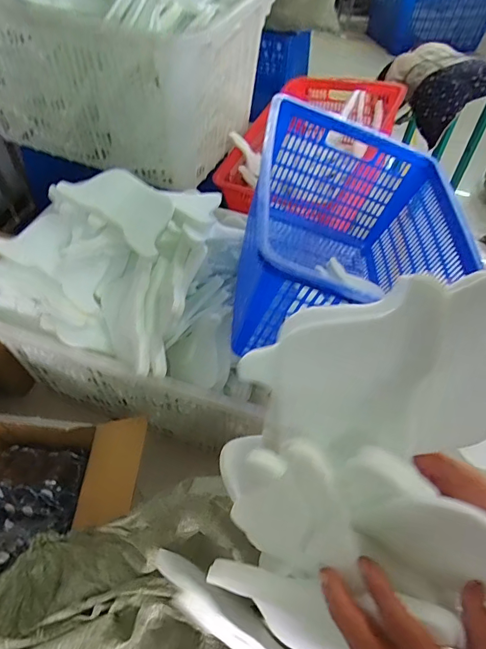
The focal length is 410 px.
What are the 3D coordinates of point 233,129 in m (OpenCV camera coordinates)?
(-0.033, -0.566, 1.311)

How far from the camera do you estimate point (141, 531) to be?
53.0 cm

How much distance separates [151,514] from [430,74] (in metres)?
1.81

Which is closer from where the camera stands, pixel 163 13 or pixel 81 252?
pixel 81 252

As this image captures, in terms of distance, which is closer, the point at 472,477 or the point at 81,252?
the point at 472,477

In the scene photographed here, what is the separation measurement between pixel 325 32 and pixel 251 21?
49.59 inches

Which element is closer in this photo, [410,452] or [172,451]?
[410,452]

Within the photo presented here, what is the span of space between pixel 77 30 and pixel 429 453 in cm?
111.7

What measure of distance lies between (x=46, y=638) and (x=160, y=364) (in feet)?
1.50

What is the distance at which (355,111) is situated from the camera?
1.52 meters

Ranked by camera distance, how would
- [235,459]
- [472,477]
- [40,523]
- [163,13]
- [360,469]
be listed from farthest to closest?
[163,13]
[40,523]
[235,459]
[472,477]
[360,469]

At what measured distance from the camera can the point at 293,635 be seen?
397 mm

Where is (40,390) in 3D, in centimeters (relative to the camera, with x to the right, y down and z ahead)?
(-58.3, 19.8, 114.2)

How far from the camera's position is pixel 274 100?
92.8 centimetres

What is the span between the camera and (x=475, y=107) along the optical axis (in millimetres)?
1790

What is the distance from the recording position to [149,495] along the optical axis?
1.09 m

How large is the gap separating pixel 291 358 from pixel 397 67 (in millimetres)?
1667

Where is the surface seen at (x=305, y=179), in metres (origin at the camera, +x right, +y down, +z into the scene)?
(0.148, -0.335, 1.043)

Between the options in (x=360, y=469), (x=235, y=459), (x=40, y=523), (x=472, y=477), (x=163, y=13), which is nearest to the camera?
(x=360, y=469)

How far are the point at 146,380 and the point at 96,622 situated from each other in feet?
1.34

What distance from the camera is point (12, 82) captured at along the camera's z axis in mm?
1182

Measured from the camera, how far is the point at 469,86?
5.041 ft

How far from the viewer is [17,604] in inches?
22.12
